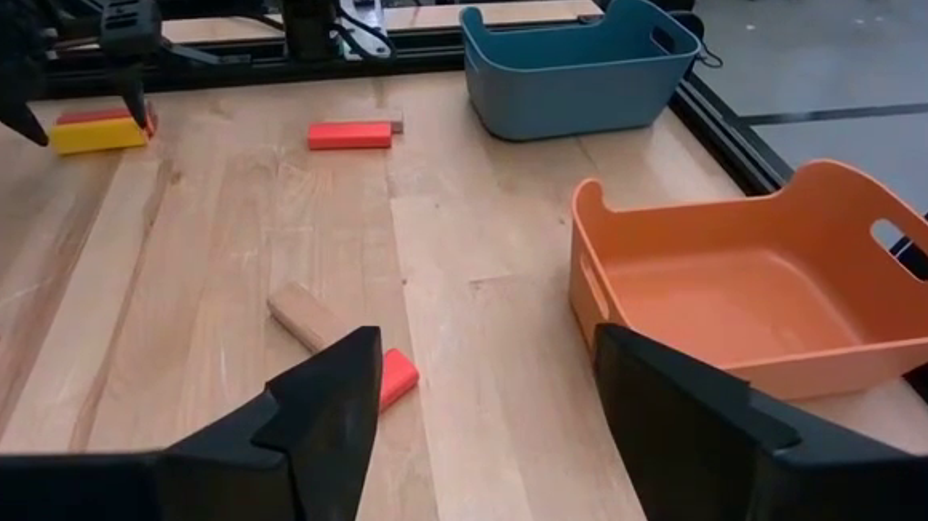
Which side should I shove the orange bin near (756,280) from, left or right, so it slides out of the frame across the closer side edge? Return JSON.
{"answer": "left"}
Suppose a fan blew on the orange bin near (756,280) from the side that faces the centre of the picture. Which way would it get pushed, right or left? Return JSON.
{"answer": "right"}
